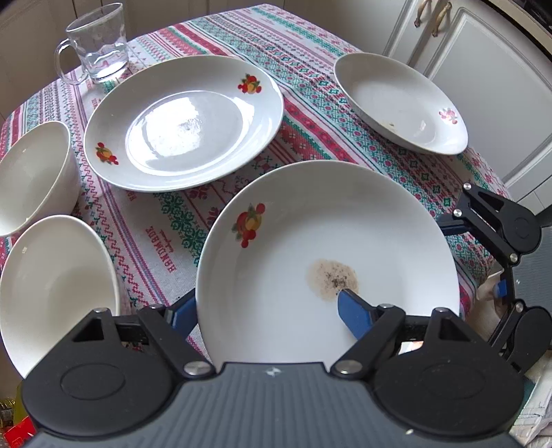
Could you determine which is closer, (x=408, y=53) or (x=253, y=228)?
(x=253, y=228)

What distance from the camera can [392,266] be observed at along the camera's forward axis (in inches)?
7.14

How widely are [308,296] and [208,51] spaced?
1.076ft

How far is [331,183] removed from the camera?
0.590ft

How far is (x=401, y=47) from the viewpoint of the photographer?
0.602m

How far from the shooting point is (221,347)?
13.0cm

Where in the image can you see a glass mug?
(100, 45)

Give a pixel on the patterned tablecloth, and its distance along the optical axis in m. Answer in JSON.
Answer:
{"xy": [166, 220], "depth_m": 0.183}

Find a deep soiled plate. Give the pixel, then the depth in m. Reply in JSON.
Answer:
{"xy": [396, 103], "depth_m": 0.269}

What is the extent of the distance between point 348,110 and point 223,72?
0.469 ft

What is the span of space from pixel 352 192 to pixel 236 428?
0.571 ft

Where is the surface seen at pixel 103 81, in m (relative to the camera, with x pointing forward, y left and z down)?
(0.244, 0.227, -0.200)

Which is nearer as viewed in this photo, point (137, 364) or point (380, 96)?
point (137, 364)

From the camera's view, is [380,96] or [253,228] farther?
[380,96]

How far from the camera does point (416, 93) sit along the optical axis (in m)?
0.278

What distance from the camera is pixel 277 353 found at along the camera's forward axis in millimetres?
146

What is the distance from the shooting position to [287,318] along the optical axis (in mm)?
155

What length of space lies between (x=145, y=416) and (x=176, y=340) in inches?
1.33

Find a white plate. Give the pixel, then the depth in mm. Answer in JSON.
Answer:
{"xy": [328, 241], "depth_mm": 184}

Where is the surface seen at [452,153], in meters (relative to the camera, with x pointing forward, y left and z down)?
(0.207, -0.183, -0.080)

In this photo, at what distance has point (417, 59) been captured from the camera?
596mm
